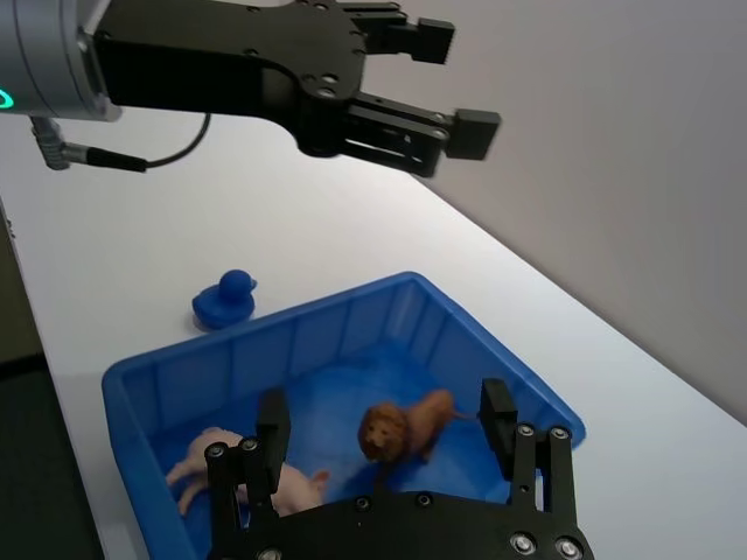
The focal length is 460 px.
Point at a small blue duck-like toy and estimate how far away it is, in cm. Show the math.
Position in the image: (224, 303)
Edge pixels: (200, 323), (255, 281)
Size in pixels = sqrt((255 - 200)^2 + (323 - 281)^2) = 69 px
True size: about 5.5 cm
Distance = focal length * true size / size in pixels = 460 * 5.5 / 69 = 36.7 cm
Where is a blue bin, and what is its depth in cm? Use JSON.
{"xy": [388, 338], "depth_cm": 40.9}
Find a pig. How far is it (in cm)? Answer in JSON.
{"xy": [299, 495], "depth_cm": 25.6}
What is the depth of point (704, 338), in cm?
44.8
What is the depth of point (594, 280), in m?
0.521
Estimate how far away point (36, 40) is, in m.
0.143
